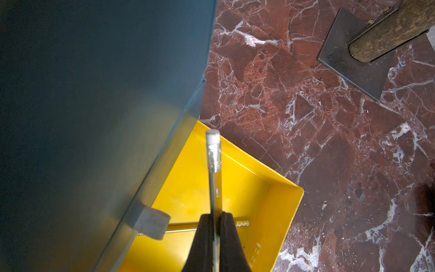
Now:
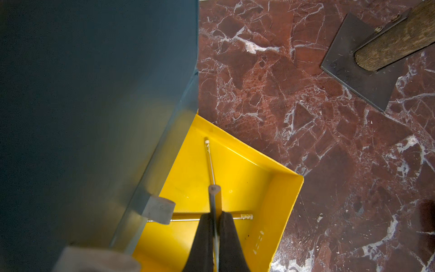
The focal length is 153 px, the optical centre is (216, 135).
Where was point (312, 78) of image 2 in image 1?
[311, 70]
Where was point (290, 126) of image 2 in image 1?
[292, 116]
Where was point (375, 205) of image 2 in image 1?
[375, 191]
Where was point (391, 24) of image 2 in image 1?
[383, 15]
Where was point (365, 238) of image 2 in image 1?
[367, 223]
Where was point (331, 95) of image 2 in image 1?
[329, 86]
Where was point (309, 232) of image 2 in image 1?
[315, 219]
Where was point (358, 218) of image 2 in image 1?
[359, 204]
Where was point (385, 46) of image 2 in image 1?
[378, 37]
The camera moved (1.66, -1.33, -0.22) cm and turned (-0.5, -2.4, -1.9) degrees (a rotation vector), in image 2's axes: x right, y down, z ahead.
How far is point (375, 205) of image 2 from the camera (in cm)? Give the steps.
In image 1: (375, 191)
Lens distortion: small
Without the rotation = (375, 191) rotated by (0.5, 2.4, 1.9) degrees = (386, 198)
Disparity in x = 386 - 375 = 11 px
Pixels from centre = 386 - 216 = 170 px
Depth = (focal length · move right - pixels from centre · move ahead) / disparity = (153 · 1.66 - 170 · (-0.22)) / 11 = (253.98 - (-37.4)) / 11 = 291.38 / 11 = 26.5 cm
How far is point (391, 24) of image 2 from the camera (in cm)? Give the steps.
In image 1: (383, 15)
Lens distortion: small, but non-square pixels can throw off triangulation
Estimated depth ≈ 24.0 cm
